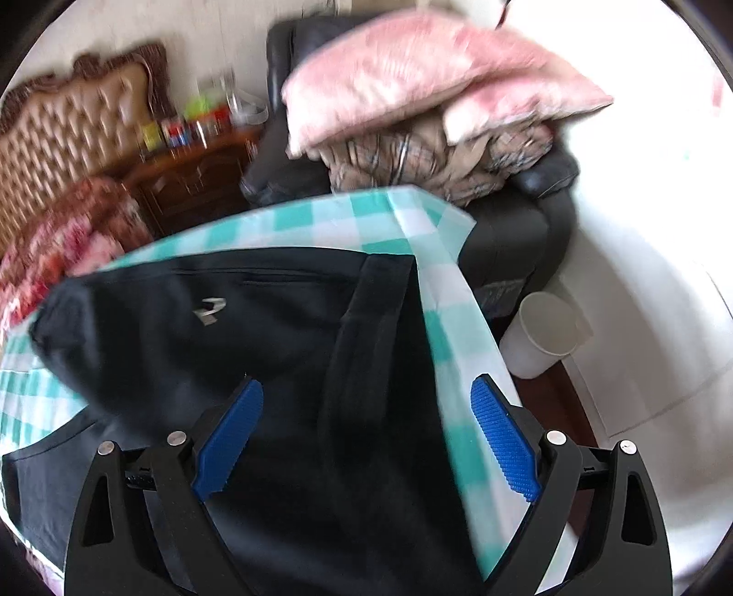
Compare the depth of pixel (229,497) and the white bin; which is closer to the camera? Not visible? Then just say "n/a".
pixel (229,497)

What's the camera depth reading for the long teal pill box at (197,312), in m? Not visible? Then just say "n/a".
n/a

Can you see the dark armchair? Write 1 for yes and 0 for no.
1

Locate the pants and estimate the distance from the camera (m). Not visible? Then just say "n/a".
(275,349), 0.238 m

